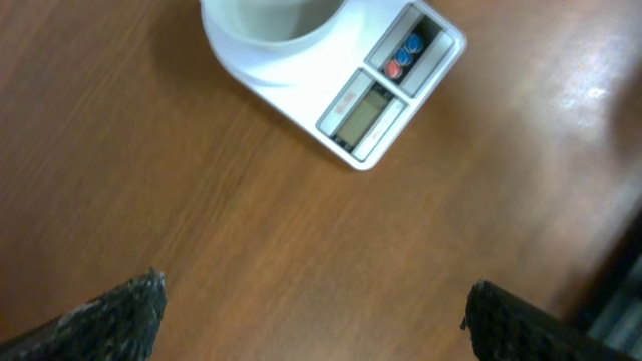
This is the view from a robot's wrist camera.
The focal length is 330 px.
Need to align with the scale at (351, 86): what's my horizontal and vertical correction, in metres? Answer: right: 0.027 m; up: 0.020 m
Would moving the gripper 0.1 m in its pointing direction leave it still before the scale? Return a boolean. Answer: true
